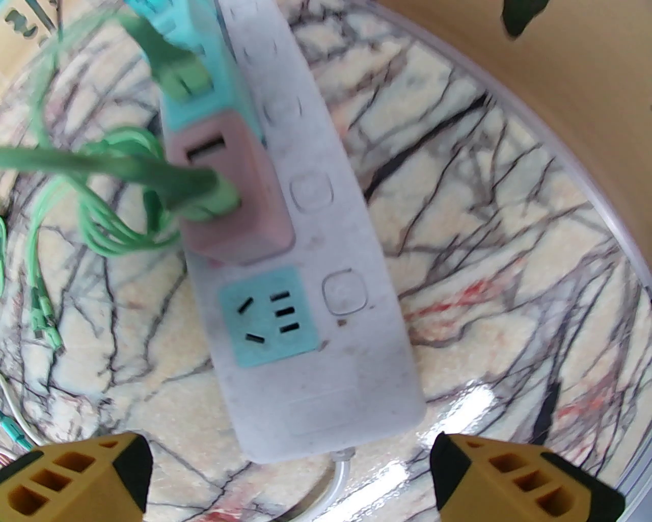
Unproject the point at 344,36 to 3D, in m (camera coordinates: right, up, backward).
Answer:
(0.030, 0.140, -0.173)

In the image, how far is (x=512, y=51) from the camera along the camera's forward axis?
0.155 m

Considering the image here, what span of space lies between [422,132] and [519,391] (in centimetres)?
14.4

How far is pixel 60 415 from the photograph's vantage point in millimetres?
181

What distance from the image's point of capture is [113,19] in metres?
0.218

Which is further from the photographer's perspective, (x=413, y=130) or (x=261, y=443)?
(x=413, y=130)

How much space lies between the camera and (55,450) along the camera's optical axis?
0.063 metres

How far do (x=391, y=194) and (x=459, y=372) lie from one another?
0.303ft

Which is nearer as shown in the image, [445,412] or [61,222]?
[445,412]

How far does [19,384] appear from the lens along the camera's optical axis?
7.54 inches

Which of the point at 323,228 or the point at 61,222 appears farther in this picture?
the point at 61,222

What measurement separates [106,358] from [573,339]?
0.883 feet

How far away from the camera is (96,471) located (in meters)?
0.059

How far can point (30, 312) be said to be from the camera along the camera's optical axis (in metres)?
0.194

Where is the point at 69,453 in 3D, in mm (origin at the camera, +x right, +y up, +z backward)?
(-60, -50, -63)

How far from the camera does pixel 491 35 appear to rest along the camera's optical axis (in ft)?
0.519

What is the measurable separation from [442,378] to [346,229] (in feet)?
0.282

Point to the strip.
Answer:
[356, 357]
